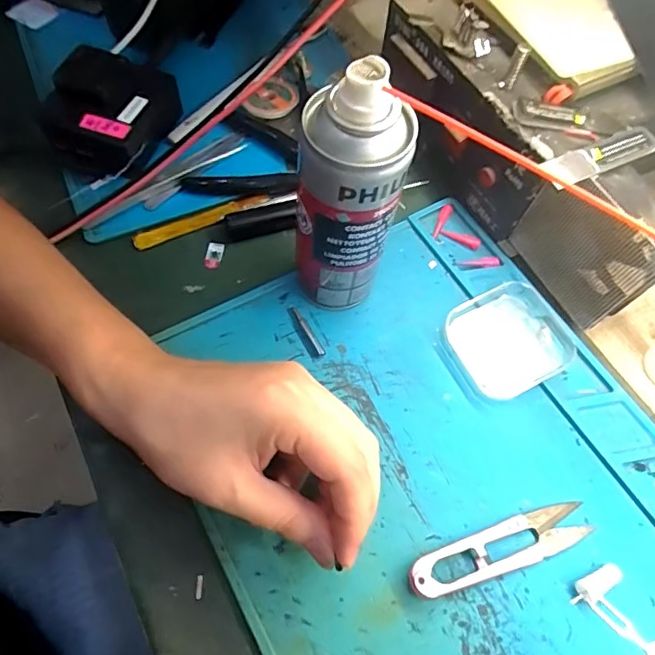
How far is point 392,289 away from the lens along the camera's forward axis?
0.334m

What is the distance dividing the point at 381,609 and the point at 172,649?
0.331 ft

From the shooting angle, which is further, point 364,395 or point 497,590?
point 364,395

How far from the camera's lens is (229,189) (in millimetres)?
356

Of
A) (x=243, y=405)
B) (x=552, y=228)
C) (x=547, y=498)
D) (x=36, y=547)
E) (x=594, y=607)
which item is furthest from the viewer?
(x=36, y=547)

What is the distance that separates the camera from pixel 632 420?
300mm

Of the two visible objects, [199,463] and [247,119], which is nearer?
[199,463]

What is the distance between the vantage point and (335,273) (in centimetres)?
28.4

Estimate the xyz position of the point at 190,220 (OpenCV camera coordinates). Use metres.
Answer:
(-0.094, -0.073, 0.346)

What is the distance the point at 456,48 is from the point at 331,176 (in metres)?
0.157

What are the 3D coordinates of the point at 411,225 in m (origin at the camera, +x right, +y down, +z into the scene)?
(0.059, -0.072, 0.358)

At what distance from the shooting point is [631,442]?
29.4 cm

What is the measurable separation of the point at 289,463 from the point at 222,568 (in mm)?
60

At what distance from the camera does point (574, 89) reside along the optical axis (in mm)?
286

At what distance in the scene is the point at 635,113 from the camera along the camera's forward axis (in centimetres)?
29.7

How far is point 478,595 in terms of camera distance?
25.7 cm

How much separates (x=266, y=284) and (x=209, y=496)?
147 mm

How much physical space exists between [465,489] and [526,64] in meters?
0.241

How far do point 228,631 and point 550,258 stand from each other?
0.915 ft

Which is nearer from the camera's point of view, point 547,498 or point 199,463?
point 199,463

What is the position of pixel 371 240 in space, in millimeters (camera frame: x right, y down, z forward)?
(22, -44, 259)

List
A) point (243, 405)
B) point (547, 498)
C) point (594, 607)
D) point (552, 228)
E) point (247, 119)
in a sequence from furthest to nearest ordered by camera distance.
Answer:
point (247, 119) > point (552, 228) > point (547, 498) > point (594, 607) > point (243, 405)

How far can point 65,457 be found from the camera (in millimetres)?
1026
